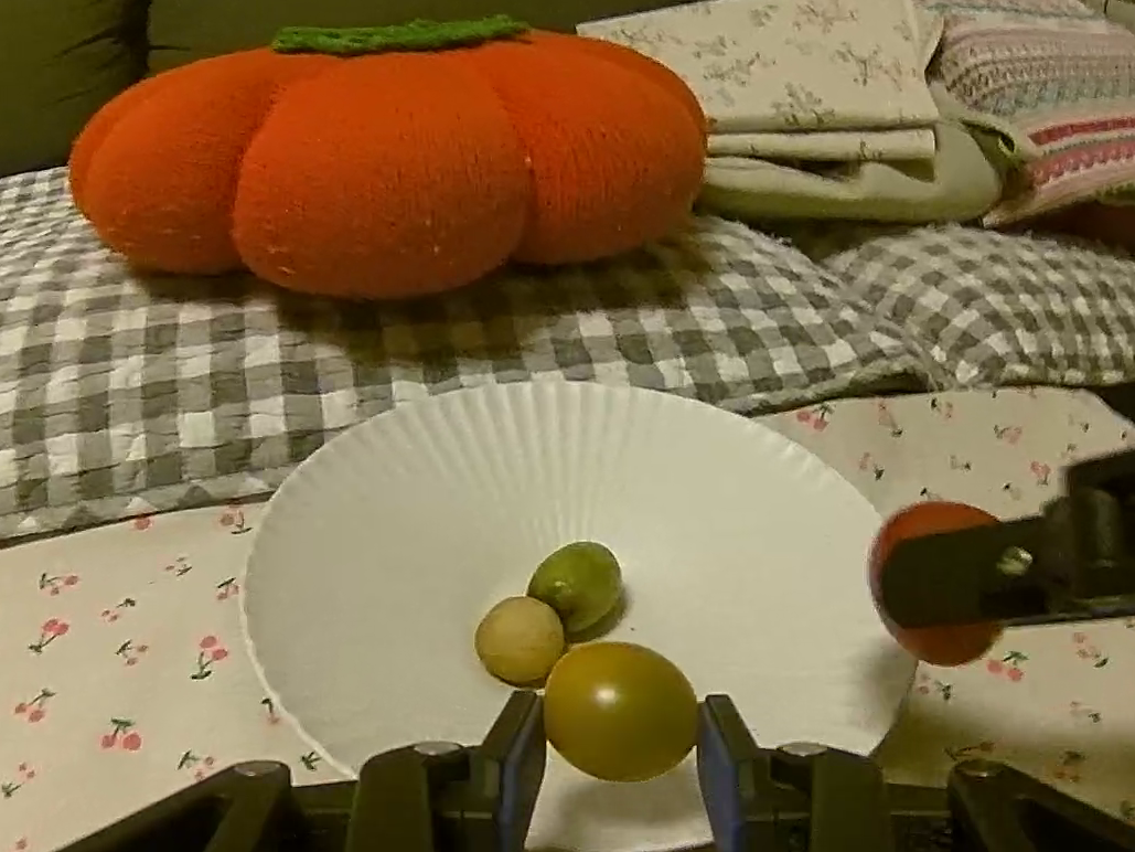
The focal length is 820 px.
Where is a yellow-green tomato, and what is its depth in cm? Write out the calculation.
Location: (618, 711)
Endpoints: (620, 642), (620, 780)
Apparent size = 780 - 642 = 138 px
Physical size ~ 2.6 cm
Distance = focal length * physical size / apparent size = 820 * 2.6 / 138 = 15.4 cm
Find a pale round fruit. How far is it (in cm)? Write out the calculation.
Location: (520, 636)
Endpoints: (493, 675), (546, 605)
Apparent size = sqrt((546 - 493)**2 + (675 - 605)**2) = 88 px
Physical size ~ 2.7 cm
Distance = focal length * physical size / apparent size = 820 * 2.7 / 88 = 25.2 cm
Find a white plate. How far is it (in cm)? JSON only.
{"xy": [434, 511], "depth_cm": 28.8}
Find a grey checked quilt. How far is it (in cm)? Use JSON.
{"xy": [17, 386], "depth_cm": 27.9}
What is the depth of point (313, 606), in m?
0.232
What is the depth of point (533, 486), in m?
0.309
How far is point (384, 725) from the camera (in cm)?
20.6
